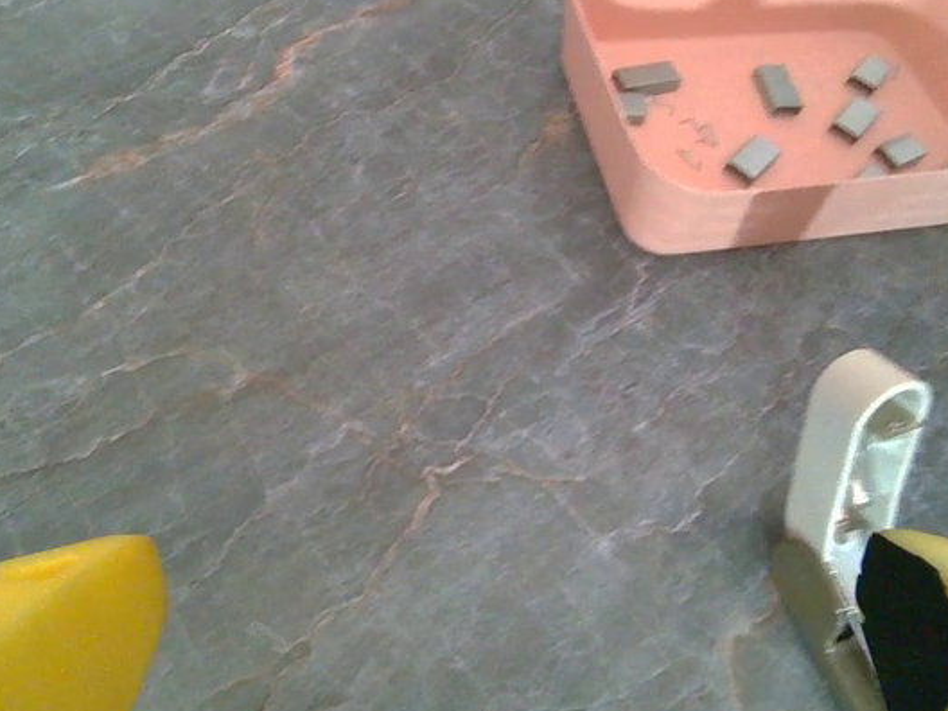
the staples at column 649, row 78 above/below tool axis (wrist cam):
up: 3 cm
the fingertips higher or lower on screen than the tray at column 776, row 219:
lower
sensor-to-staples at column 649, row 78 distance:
30 cm
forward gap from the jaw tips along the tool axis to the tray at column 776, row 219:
16 cm
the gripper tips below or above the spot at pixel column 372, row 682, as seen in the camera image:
above
